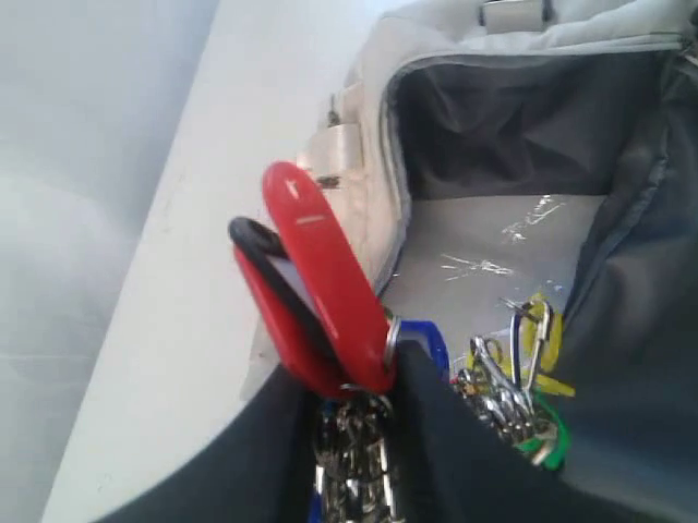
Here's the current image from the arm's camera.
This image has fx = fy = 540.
quick check: the spot at (425, 256) or the spot at (57, 483) closer to cam? Answer in a sentence.
In the comparison between the spot at (425, 256) and the spot at (57, 483), the closer to the camera is the spot at (425, 256).
quick check: the spot at (639, 345) or the spot at (221, 455) closer to cam? Answer in a sentence.
In the comparison between the spot at (639, 345) and the spot at (221, 455), the closer to the camera is the spot at (221, 455).
quick check: the spot at (101, 111) or the spot at (243, 469) closer to cam? Answer in a sentence.
In the comparison between the spot at (101, 111) and the spot at (243, 469), the closer to the camera is the spot at (243, 469).
Could you estimate how far the spot at (471, 462) is from the camera? Roughly is fine. Answer in a sentence.
The depth of the spot at (471, 462) is 7 cm.
